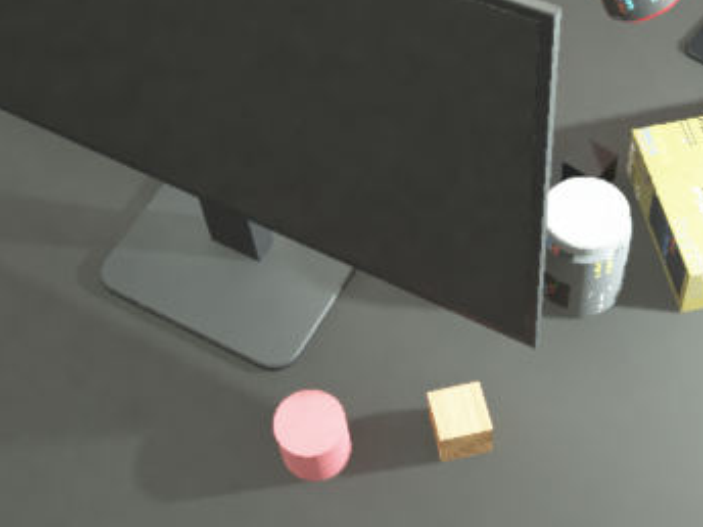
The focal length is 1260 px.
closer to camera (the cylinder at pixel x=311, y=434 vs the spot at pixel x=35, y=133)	the cylinder at pixel x=311, y=434
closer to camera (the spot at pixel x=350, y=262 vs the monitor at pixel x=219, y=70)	the monitor at pixel x=219, y=70
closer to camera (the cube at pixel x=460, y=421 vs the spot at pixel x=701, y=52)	the cube at pixel x=460, y=421
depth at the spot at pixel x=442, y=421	104.0 cm
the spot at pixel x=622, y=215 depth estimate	104.6 cm
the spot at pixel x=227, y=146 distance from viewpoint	100.2 cm
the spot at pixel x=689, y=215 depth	110.1 cm
